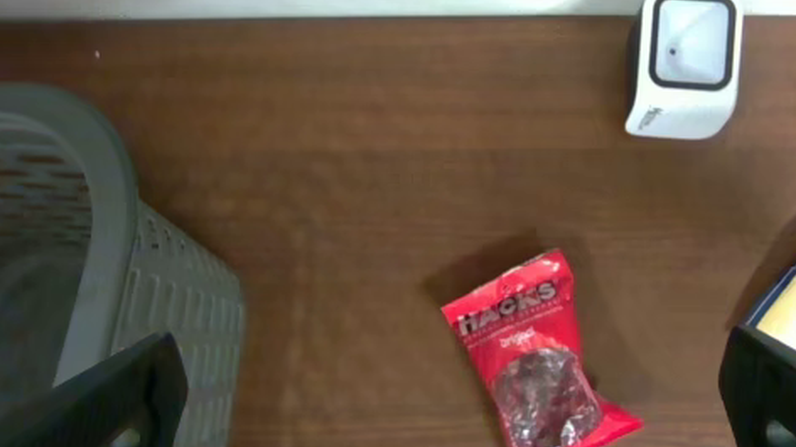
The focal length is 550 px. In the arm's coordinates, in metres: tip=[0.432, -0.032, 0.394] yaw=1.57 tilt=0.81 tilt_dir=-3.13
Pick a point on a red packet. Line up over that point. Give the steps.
Red packet: at (513, 324)
Where the gripper would land: (456, 364)
Gap right in the picture ≈ 0.048 m
Gap up in the picture ≈ 0.032 m
Picture right, in the arm's axes = (cos(yaw), sin(yaw)) = (cos(1.57), sin(1.57)) = (0.001, 1.000)
Picture up, in the arm's axes = (-sin(yaw), cos(yaw)) = (-1.000, 0.001)
Move = gap right × picture right + gap up × picture up = 0.048 × (0.001, 1.000) + 0.032 × (-1.000, 0.001) = (-0.032, 0.048) m
New position = tip + move = (0.432, -0.032) + (-0.032, 0.048) = (0.400, 0.016) m
Distance to move = √((-0.032)² + 0.048²) = 0.058 m
Lined up before the move (within 0.02 m)? 0.058 ≥ 0.02, so no
